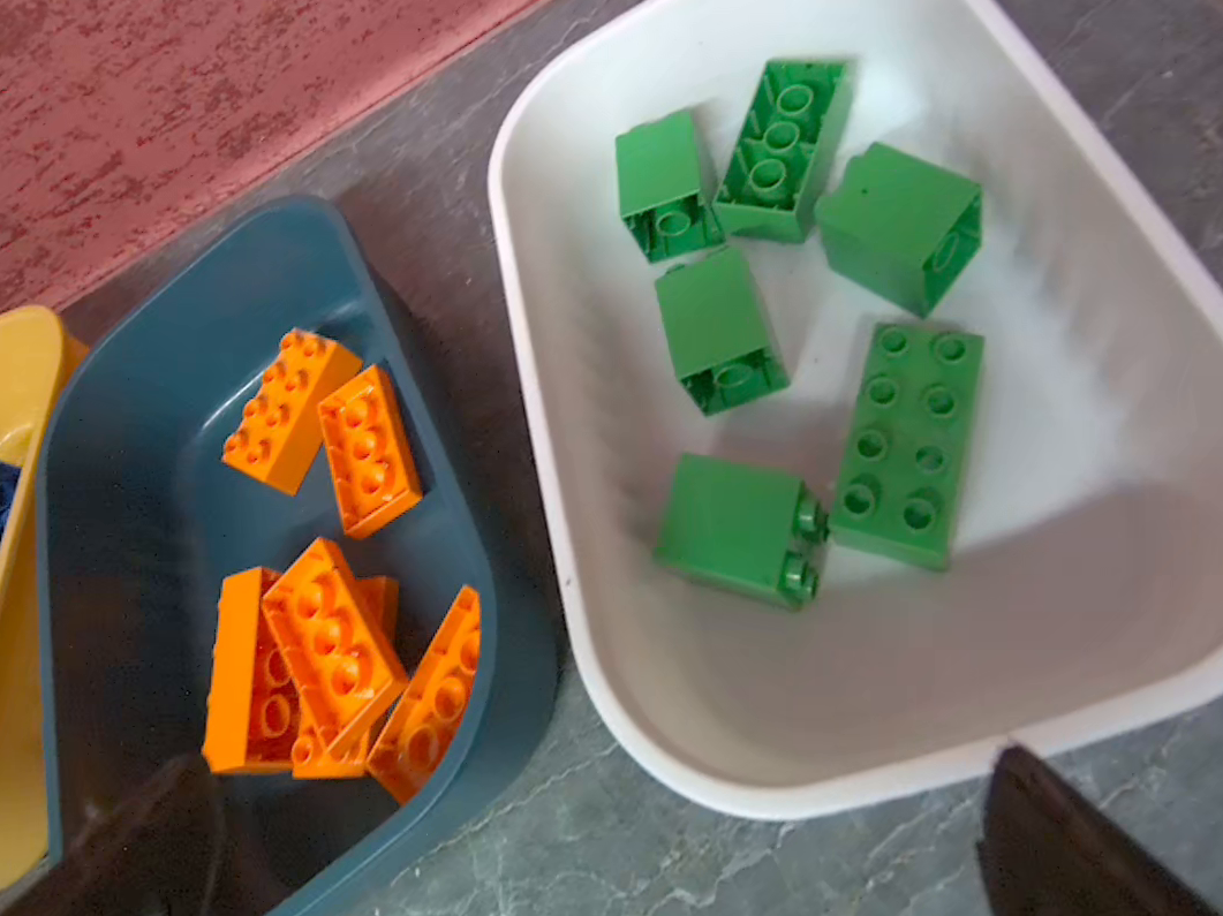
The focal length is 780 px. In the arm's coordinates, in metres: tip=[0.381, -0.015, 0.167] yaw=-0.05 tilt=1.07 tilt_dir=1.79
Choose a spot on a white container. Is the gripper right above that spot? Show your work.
White container: at (1144, 532)
Where the gripper would land: (763, 826)
Error right in the picture ≈ 0.096 m
Error up in the picture ≈ 0.064 m
Picture right, in the arm's axes = (cos(yaw), sin(yaw)) = (cos(-0.05), sin(-0.05)) = (0.999, -0.050)
Picture up, in the arm's axes = (-sin(yaw), cos(yaw)) = (0.050, 0.999)
Move = error right × picture right + error up × picture up = 0.096 × (0.999, -0.050) + 0.064 × (0.050, 0.999) = (0.099, 0.059) m
Goal = tip + move = (0.381, -0.015) + (0.099, 0.059) = (0.480, 0.044) m
Distance to move = √(0.099² + 0.059²) = 0.115 m
Lined up (within 0.02 m)? 0.115 ≥ 0.02, so no
